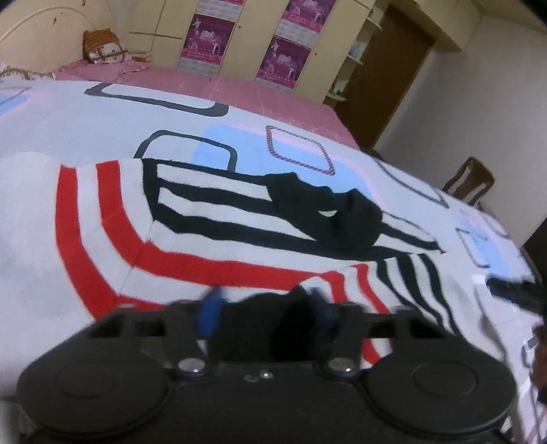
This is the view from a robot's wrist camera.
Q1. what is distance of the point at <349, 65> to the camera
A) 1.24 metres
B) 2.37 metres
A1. B

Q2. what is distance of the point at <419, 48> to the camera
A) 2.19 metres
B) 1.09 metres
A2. A

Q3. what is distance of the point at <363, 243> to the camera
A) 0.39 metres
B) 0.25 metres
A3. B

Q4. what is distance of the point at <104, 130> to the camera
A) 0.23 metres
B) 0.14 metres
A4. A

